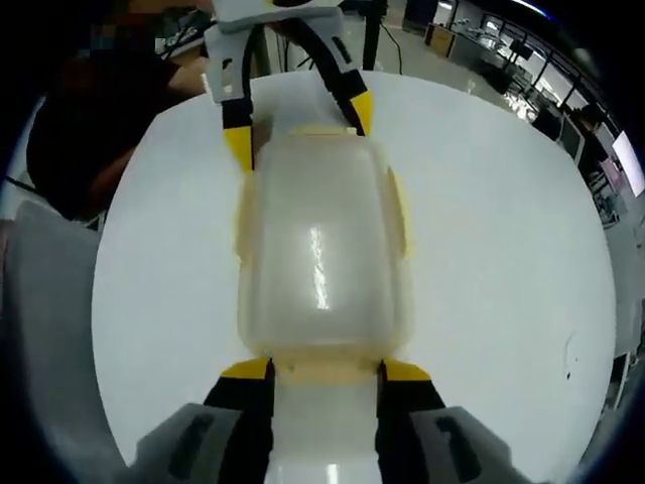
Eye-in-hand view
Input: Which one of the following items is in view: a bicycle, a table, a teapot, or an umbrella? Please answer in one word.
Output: Table
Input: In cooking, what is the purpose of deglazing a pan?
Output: To loosen browned bits for a sauce
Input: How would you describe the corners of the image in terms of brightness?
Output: Dark, with heavy vignetting
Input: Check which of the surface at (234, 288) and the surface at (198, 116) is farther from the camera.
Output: surface at (198, 116)
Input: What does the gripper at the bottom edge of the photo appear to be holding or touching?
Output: It appears to be touching the near end of a translucent container with yellowish edges.
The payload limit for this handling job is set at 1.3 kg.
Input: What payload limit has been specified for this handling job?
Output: The specified payload limit is 1.3 kg.
